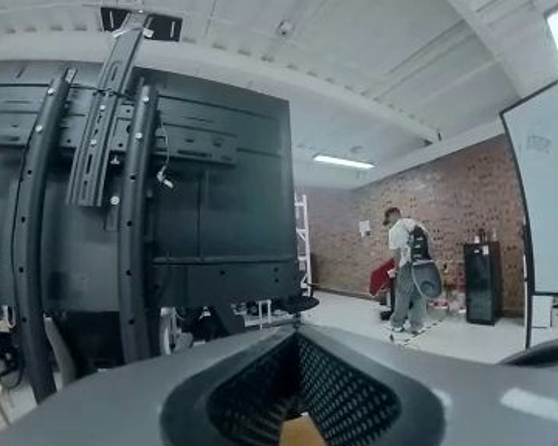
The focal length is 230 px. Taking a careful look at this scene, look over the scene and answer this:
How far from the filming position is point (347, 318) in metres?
2.89

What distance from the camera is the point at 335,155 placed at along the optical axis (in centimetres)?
291.8

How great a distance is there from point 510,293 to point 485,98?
89.76 inches

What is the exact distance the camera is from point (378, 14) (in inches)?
49.33

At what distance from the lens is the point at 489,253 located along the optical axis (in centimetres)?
192.3

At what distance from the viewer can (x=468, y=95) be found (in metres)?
1.92

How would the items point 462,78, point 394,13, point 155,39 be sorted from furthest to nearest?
1. point 462,78
2. point 394,13
3. point 155,39

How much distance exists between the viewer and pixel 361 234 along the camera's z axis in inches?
151.53

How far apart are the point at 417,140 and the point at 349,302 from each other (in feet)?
9.09

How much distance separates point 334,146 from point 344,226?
1.61m

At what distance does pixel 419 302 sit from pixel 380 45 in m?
2.51

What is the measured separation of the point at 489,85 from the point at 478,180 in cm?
116.7

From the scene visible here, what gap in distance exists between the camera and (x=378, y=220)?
3579mm

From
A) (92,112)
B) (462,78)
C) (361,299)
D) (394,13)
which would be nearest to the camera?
(92,112)

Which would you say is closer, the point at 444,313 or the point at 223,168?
the point at 223,168

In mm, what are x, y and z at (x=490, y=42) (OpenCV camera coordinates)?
(1442, -1257, 981)

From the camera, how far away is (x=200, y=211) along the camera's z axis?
55.0 centimetres

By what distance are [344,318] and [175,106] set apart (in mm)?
3046

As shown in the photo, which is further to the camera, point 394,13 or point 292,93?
point 292,93

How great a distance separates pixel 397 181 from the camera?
131.66 inches

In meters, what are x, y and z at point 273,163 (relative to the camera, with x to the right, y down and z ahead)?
(-0.017, -0.173, 0.663)

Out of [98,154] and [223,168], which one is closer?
[98,154]

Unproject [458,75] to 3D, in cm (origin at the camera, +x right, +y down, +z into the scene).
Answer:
(175.4, -147.6, 168.7)
